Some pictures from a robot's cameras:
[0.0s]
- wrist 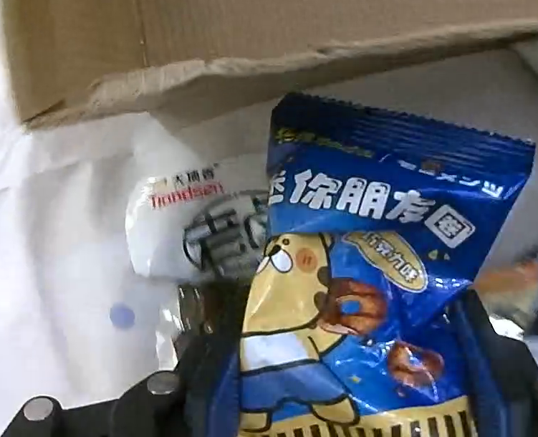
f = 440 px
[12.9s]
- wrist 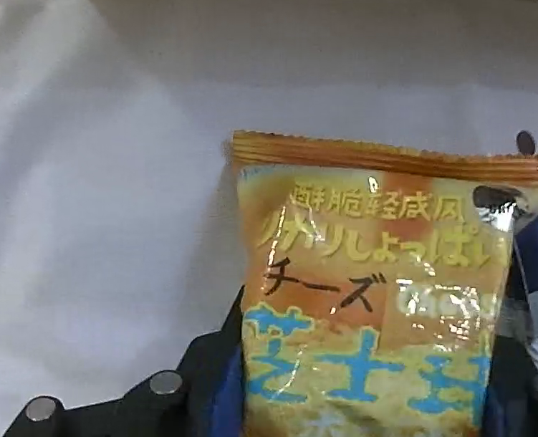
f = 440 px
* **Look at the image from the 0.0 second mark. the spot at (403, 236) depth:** 10.1 cm
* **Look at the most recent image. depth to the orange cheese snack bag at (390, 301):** 8.7 cm
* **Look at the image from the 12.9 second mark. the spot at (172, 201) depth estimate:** 13.0 cm
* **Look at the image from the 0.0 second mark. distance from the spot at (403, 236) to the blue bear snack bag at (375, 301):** 1.7 cm
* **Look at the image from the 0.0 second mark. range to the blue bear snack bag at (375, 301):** 9.8 cm
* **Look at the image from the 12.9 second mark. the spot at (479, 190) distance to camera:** 8.9 cm
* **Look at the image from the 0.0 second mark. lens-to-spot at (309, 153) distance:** 11.0 cm
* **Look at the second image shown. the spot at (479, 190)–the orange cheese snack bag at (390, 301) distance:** 3.1 cm
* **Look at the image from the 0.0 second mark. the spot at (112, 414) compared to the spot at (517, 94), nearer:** the spot at (112, 414)
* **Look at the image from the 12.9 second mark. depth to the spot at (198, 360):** 9.1 cm
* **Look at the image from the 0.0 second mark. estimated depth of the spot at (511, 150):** 9.2 cm
